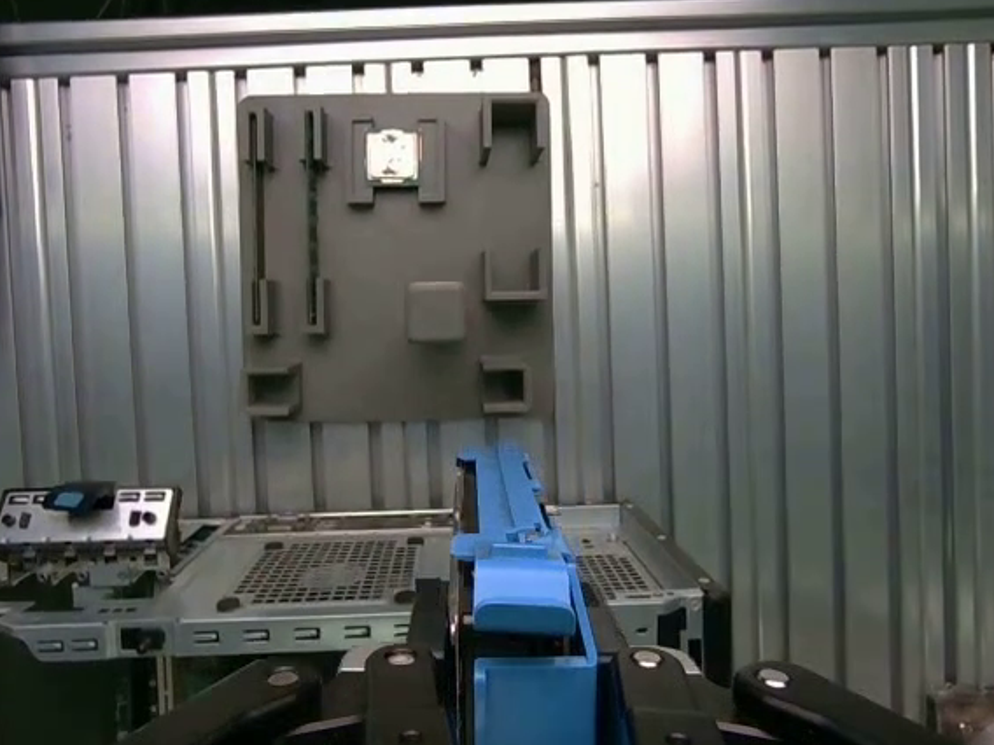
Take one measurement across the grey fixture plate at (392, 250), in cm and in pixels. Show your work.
Real size ≈ 21.5 cm
Edges: (392, 95), (400, 420)
Size in pixels = sqrt((400 - 392)^2 + (420 - 95)^2) = 325 px
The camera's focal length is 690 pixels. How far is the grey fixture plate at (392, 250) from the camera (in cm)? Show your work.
Depth = focal length * real size / size in pixels = 690 * 21.5 / 325 = 45.6 cm
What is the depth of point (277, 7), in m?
1.268
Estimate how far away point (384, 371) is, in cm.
46.1
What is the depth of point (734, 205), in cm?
46.8
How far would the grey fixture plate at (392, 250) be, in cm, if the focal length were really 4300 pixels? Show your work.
Depth = focal length * real size / size in pixels = 4300 * 21.5 / 325 = 284.5 cm
